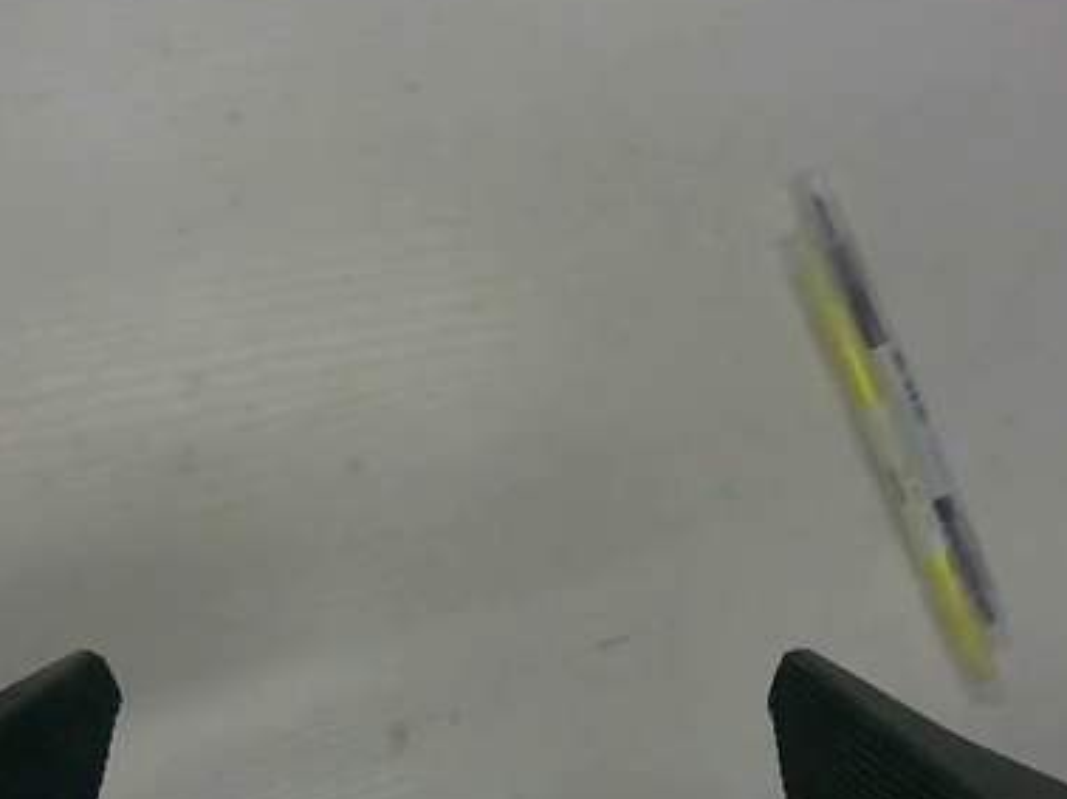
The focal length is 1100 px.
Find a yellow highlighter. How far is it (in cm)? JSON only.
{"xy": [825, 306], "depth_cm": 30.7}
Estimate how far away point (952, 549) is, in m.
0.33
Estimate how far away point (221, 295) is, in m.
0.24
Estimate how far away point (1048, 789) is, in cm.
9.9
